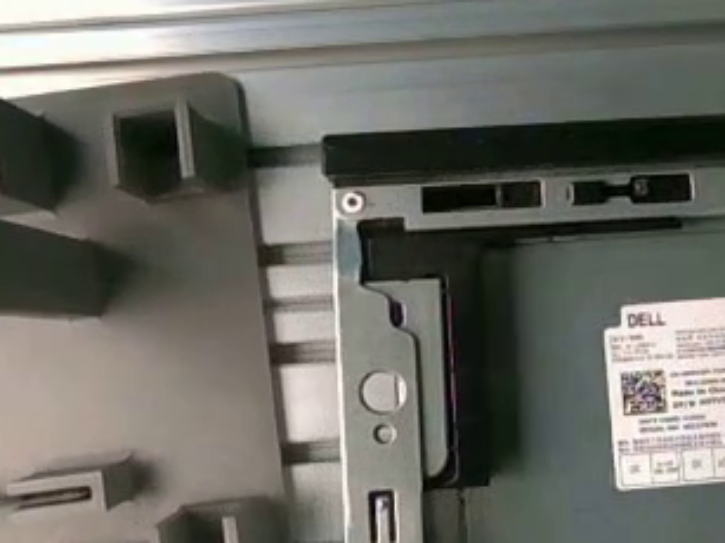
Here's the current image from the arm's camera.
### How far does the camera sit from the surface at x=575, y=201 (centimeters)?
About 20.3 cm from the camera.

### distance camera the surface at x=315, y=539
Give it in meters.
Approximately 0.375 m.

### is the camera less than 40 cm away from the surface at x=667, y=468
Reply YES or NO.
YES

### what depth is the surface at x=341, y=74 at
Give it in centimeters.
Around 38.3 cm.

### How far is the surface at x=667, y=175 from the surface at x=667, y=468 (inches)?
It's about 2.6 in.

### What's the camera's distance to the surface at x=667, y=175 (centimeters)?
About 20.2 cm.

